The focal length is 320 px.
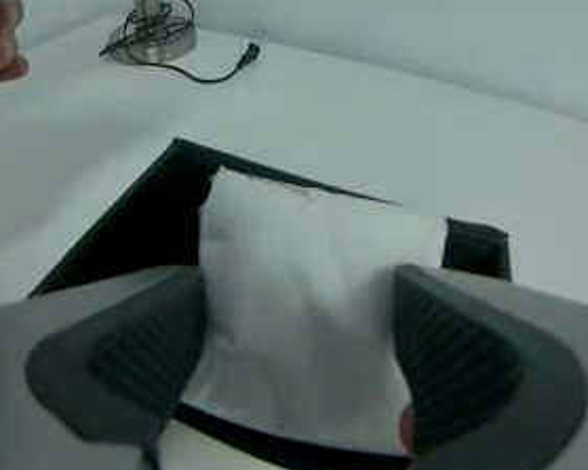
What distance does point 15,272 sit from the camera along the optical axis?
235 mm

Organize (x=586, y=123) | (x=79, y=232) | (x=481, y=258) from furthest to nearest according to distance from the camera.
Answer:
(x=586, y=123)
(x=79, y=232)
(x=481, y=258)

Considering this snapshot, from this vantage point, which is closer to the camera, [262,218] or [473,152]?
[262,218]

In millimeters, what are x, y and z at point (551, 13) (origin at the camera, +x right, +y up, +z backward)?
(356, 260, -283)

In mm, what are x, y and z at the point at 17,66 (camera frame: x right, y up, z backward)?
(-121, 61, -97)

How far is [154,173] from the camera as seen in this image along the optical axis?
0.179m

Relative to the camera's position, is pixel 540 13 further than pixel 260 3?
No

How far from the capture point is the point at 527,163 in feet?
1.040

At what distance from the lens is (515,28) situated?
0.320 m

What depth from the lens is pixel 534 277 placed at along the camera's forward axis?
24.8 centimetres

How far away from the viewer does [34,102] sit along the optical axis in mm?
353

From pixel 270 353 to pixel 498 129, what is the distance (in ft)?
1.288

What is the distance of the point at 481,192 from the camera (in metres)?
0.297

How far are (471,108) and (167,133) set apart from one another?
15.37 inches

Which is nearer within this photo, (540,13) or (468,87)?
(540,13)

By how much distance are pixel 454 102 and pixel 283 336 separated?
404 mm

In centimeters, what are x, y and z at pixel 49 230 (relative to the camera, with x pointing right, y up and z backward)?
(-22.1, -1.2, -25.9)

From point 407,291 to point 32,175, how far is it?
37.3 centimetres

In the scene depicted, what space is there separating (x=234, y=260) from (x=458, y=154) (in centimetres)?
31.0

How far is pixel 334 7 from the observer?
40.1cm

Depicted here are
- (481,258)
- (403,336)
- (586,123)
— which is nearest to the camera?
(403,336)

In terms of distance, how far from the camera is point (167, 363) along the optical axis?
0.087m

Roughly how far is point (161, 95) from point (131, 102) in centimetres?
4.0
